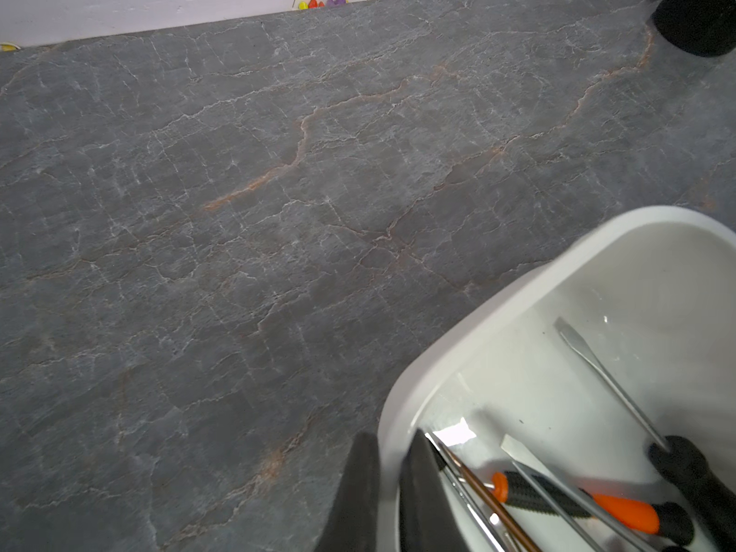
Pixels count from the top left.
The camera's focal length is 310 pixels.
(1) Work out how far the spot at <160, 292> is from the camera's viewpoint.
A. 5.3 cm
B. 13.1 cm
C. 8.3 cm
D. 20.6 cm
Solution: D.
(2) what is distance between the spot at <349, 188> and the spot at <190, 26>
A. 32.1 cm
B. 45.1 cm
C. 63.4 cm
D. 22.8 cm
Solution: D.
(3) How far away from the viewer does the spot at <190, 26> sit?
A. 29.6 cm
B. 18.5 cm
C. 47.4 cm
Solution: A.
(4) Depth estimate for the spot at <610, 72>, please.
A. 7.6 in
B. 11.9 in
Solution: B.
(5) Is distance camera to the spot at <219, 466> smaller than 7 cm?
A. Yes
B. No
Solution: B.
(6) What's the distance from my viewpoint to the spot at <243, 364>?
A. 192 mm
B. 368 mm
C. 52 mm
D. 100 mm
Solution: A.
